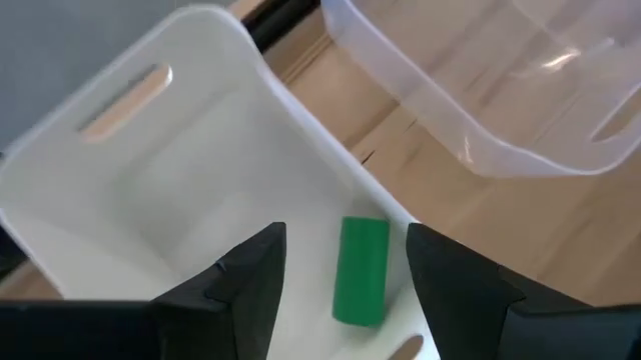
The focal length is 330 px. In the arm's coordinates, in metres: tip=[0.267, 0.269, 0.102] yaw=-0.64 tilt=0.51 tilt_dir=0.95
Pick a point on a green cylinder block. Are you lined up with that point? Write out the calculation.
Green cylinder block: at (361, 270)
Spot straight below the gripper: (341, 238)
Gap right in the picture ≈ 0.011 m
Gap up in the picture ≈ -0.020 m
Picture right, in the arm's axes = (cos(yaw), sin(yaw)) = (cos(-0.64), sin(-0.64)) = (0.802, -0.597)
Picture up, in the arm's axes = (-sin(yaw), cos(yaw)) = (0.597, 0.802)
Move = gap right × picture right + gap up × picture up = 0.011 × (0.802, -0.597) + (-0.020) × (0.597, 0.802) = (-0.003, -0.023) m
Target = tip + move = (0.267, 0.269) + (-0.003, -0.023) = (0.264, 0.246) m
Distance to move = √((-0.003)² + (-0.023)²) = 0.023 m
Lined up (within 0.02 m)? 0.023 ≥ 0.02, so no
